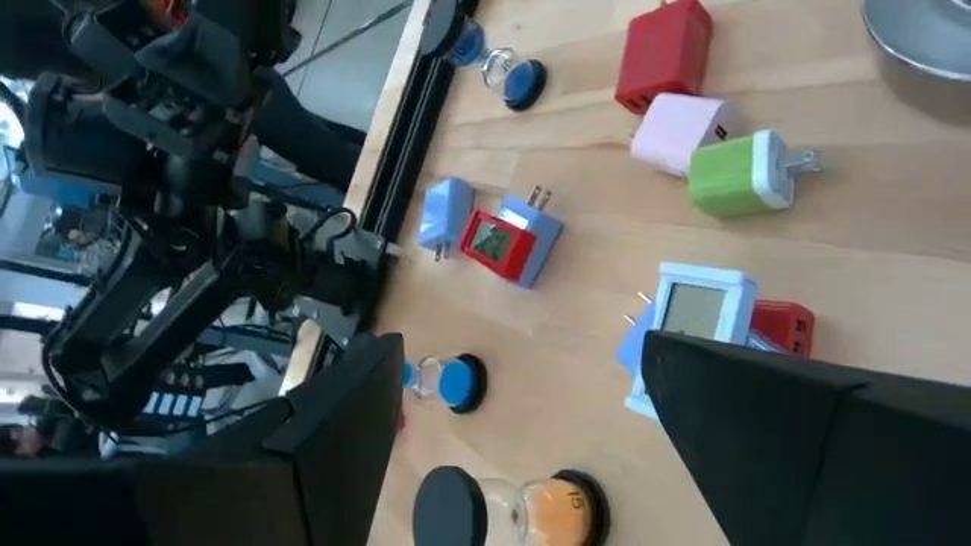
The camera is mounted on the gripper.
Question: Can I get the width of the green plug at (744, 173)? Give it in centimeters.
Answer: Approx. 4 cm

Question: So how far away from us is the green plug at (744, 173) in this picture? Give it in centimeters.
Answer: Approx. 23 cm

